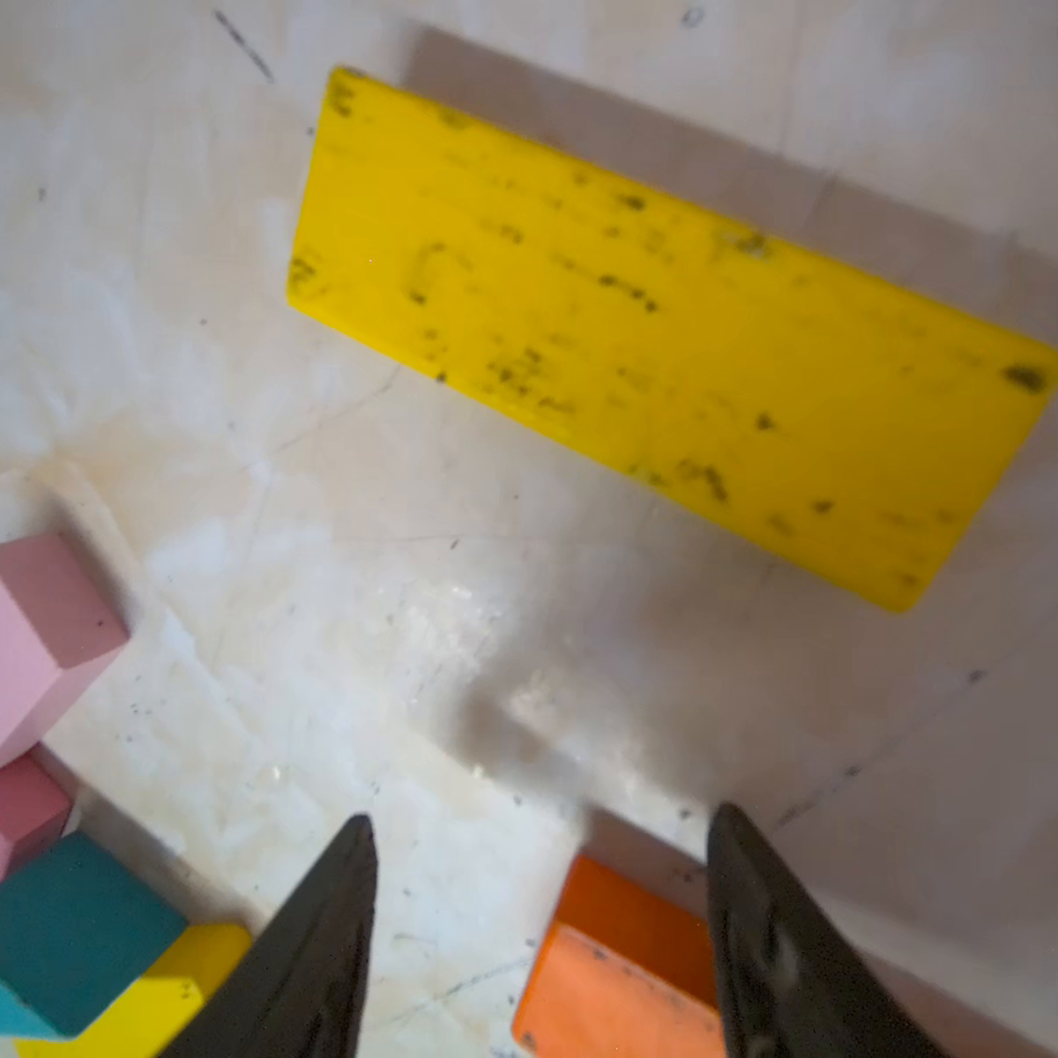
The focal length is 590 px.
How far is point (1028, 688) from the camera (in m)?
0.08
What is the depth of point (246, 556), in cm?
11.8
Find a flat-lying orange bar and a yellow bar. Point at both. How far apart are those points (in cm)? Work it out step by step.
Flat-lying orange bar: at (618, 962), depth ≈ 9.3 cm
Yellow bar: at (673, 338), depth ≈ 7.1 cm
Gap in the image plane ≈ 8.5 cm
Depth gap = 9.3 − 7.1 = 2.2 cm
Distance = √(gap in the image plane² + depth gap²) = √(8.5² + 2.2²) = 8.8 cm
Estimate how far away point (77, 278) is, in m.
0.12
